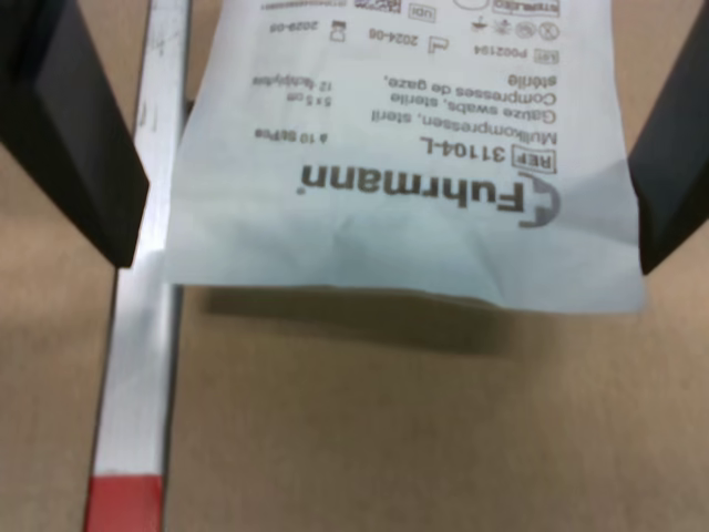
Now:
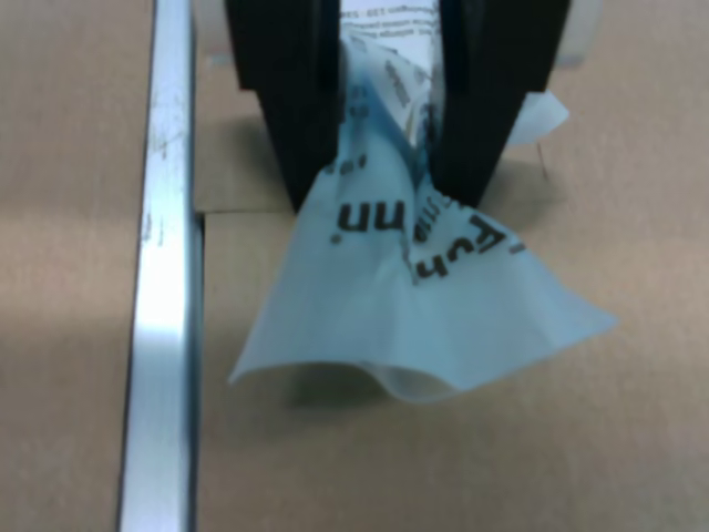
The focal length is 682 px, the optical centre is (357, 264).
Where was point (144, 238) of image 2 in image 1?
[139, 124]
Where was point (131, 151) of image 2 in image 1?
[131, 47]
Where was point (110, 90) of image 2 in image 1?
out of view
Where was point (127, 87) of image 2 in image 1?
out of view
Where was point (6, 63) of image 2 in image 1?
out of view
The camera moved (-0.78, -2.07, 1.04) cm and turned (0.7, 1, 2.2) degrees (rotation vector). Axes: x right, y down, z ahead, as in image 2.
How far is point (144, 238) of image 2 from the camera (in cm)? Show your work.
In image 1: (139, 124)
Lens distortion: small
With the camera's turn undone = (139, 124) rotated by (-0.7, -1, -2.2) degrees = (121, 141)
Shift in y = 141 − 238 = -97 px
Pixels from centre = 141 − 264 = -123 px
Depth = (focal length × move down − pixels from centre × move ahead) / shift = (682 × (-2.07) − (-123) × 1.04) / (-97) = (-1411.74 − (-127.92)) / (-97) = -1283.82 / (-97) = 13.2 cm
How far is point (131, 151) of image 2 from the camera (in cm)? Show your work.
In image 1: (131, 47)
Lens distortion: small
With the camera's turn undone = (131, 47) rotated by (-0.7, -1, -2.2) degrees = (111, 64)
Shift in y = 64 − 151 = -87 px
Pixels from centre = 64 − 264 = -200 px
Depth = (focal length × move down − pixels from centre × move ahead) / shift = (682 × (-2.07) − (-200) × 1.04) / (-87) = (-1411.74 − (-208)) / (-87) = -1203.74 / (-87) = 13.8 cm
